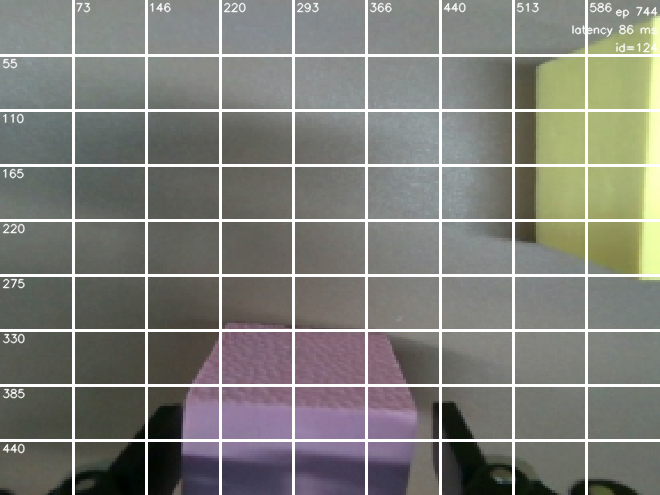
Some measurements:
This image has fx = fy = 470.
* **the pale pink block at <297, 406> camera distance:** 4.7 in
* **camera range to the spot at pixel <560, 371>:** 7.2 in
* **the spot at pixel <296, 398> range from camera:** 4.8 in
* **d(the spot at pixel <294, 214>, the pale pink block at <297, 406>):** 2.8 in
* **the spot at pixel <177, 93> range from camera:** 6.3 in
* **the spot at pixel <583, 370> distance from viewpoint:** 7.2 in
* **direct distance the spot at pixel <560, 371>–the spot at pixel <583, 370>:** 0.4 in
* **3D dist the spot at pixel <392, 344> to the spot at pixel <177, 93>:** 4.6 in
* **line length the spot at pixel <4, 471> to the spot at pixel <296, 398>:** 5.4 in
